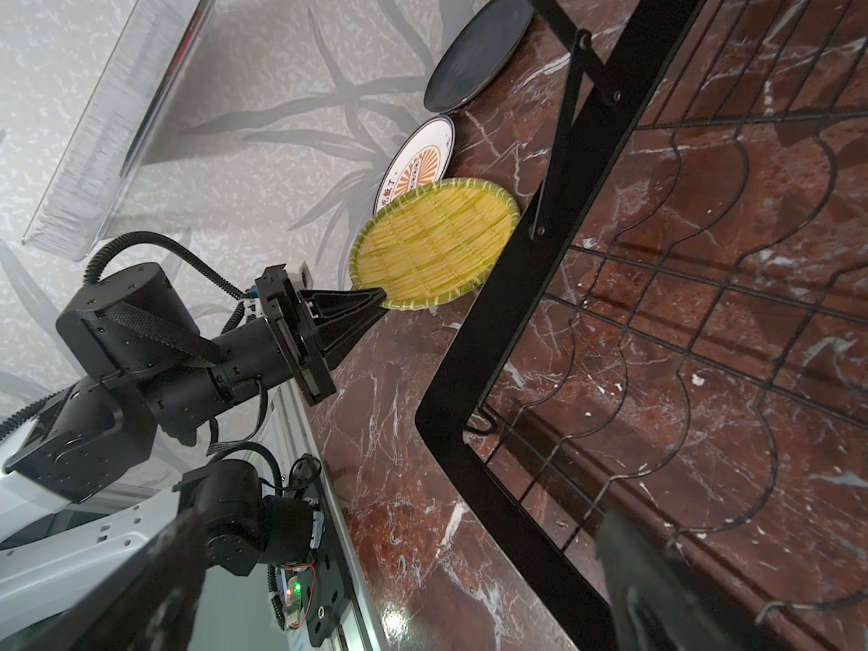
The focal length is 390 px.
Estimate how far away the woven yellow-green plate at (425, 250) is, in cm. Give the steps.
True size ≈ 18.5 cm
Edges: (353, 284), (516, 203)
Size in the image = √((516 - 353)² + (284 - 203)²) = 182 px
Depth = focal length × true size / size in the image = 390 × 18.5 / 182 = 39.6 cm
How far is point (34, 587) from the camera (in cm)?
32.4
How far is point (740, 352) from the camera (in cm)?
20.9
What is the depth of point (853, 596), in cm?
15.3
